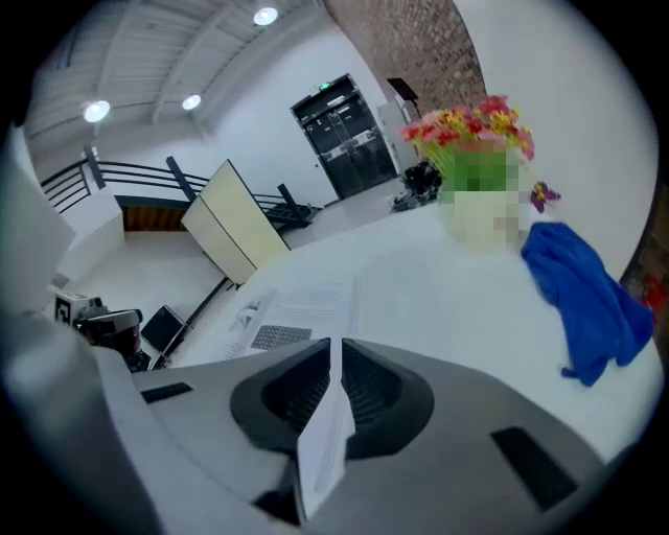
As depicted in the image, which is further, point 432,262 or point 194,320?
point 194,320

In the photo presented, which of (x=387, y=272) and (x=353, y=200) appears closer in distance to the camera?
(x=387, y=272)

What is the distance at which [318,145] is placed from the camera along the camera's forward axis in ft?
13.338

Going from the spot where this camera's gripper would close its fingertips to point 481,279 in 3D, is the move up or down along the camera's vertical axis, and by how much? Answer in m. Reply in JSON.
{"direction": "up", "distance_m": 0.034}

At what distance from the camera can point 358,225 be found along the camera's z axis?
8.584 feet

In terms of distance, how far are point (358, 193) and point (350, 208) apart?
1406 mm

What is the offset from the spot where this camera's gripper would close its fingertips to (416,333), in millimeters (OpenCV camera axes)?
(92, 20, 38)

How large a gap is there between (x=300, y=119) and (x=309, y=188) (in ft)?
7.063

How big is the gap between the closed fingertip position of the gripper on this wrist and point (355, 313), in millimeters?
107

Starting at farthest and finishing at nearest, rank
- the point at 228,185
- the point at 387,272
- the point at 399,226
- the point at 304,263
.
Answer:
the point at 228,185, the point at 304,263, the point at 399,226, the point at 387,272

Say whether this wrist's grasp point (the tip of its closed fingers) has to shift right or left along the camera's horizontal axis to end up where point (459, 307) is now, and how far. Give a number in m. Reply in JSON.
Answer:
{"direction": "right", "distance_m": 0.141}

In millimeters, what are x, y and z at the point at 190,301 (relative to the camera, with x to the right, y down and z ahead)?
(-3593, 943, 3064)

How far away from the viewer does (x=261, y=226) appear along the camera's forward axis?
86.16 inches

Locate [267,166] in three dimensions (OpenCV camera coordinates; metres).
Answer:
(-2.225, -3.193, 4.465)

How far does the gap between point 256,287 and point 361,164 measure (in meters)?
4.931

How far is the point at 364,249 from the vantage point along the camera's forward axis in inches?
12.65

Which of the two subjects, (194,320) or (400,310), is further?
(194,320)

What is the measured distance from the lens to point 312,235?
335.4cm

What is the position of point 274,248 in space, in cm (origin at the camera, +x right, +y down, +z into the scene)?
(-96.0, -24.8, 240.3)

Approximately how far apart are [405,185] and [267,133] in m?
4.392

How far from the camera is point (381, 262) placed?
0.262 m

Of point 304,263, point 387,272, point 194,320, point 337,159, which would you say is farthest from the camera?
point 337,159

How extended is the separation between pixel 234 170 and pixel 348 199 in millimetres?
3525

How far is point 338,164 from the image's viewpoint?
4.330 m

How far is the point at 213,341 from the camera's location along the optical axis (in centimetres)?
31.5

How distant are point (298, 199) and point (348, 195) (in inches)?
66.51

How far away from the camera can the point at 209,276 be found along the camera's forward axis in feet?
12.002
